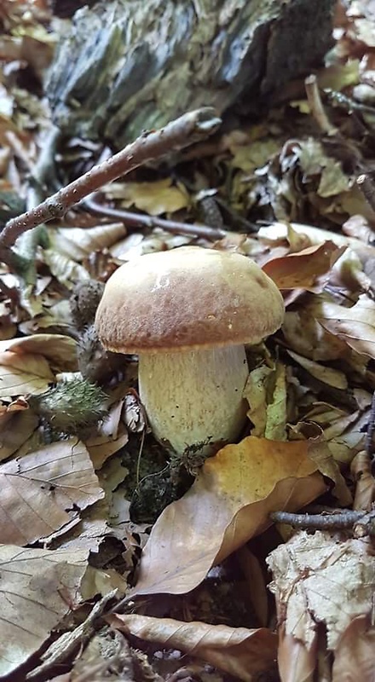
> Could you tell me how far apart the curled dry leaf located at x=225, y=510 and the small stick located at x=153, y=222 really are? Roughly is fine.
225 mm
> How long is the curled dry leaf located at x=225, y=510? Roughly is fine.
77 mm
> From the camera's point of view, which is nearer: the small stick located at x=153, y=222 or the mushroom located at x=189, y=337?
The mushroom
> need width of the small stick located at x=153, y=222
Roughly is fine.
6 mm
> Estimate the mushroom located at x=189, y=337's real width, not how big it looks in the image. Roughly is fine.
72 mm
